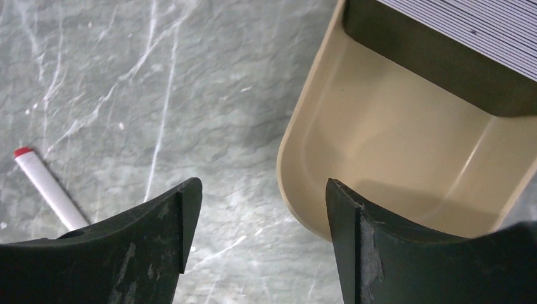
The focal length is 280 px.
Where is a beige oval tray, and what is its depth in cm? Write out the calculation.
Pixel: (437, 158)
Endpoints: (299, 98), (501, 220)
Span in pixels = √((501 − 299)² + (220 − 98)²) = 236 px
Actual span ≈ 12.1 cm
Distance = focal length × actual span ÷ span in pixels = 280 × 12.1 ÷ 236 = 14.4 cm
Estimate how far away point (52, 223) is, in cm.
24.5
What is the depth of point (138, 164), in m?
0.210
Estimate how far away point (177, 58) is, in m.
0.186
